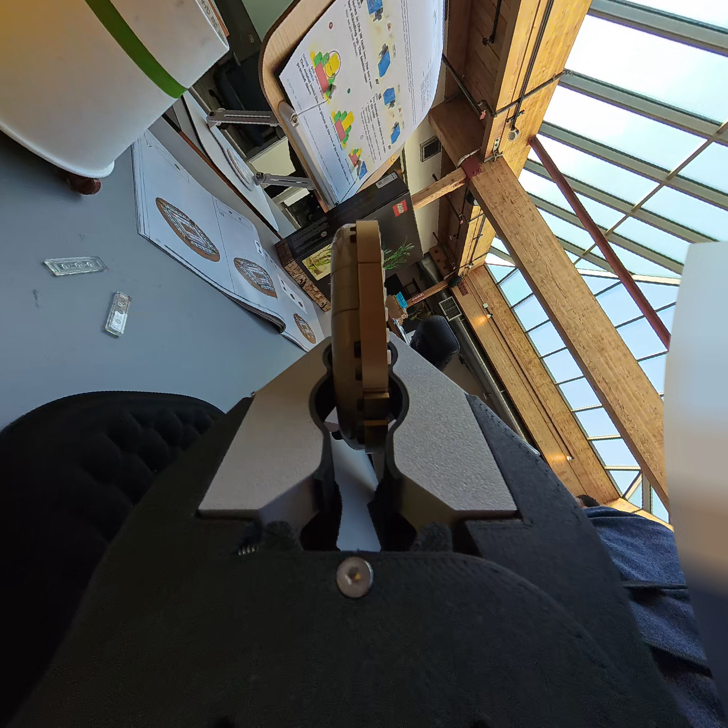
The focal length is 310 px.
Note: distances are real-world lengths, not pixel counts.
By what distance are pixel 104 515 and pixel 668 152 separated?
20.957 ft

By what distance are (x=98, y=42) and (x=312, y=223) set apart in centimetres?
44.9

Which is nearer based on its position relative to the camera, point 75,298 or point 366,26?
point 75,298

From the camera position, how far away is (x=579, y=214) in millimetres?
4387

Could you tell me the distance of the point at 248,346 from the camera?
308mm

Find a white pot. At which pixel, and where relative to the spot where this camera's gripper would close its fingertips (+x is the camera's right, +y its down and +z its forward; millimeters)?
(79,79), offset (-135, -121, -8)

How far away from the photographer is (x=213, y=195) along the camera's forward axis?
0.408 meters

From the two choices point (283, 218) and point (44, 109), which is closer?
point (44, 109)

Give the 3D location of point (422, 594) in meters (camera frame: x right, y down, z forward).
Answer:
(0.009, 0.036, 0.048)

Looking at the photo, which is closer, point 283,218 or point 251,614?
point 251,614

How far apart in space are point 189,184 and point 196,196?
0.56 inches

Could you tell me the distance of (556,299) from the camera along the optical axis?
14.240 ft

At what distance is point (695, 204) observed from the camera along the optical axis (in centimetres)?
436.4

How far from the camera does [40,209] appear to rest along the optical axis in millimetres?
163

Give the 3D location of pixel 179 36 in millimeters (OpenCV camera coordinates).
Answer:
(-89, -159, 148)

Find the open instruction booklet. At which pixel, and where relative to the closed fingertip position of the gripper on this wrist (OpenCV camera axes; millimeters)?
[204, 236], offset (-169, -122, 174)

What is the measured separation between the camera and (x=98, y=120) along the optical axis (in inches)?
6.33

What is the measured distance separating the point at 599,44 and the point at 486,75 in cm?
123.8

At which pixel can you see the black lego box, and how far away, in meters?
(383, 206), 0.550 meters

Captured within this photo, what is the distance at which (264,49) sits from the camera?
37.5cm
